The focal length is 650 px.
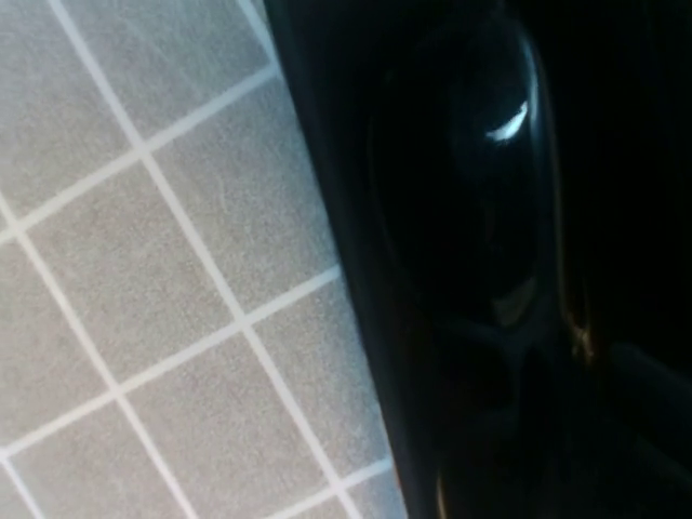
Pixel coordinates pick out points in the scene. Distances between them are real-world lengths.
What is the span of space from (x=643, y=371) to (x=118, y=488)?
0.445 ft

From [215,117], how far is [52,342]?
0.240 ft

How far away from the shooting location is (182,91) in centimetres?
15.8

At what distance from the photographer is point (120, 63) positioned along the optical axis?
159 mm

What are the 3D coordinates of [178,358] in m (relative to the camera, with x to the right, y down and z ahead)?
(-0.041, 0.024, 0.168)

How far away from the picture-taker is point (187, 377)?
16.8cm

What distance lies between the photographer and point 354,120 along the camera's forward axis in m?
0.142

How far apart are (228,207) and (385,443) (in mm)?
71

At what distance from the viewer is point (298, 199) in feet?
0.518

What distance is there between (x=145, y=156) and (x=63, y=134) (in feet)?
0.071

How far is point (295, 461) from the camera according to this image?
0.551ft

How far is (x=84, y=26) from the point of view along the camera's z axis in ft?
0.520

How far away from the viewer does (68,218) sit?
0.166 metres

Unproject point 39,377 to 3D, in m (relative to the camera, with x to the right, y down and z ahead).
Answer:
(-0.079, 0.029, 0.173)

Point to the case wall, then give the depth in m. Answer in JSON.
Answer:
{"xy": [324, 140], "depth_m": 0.145}
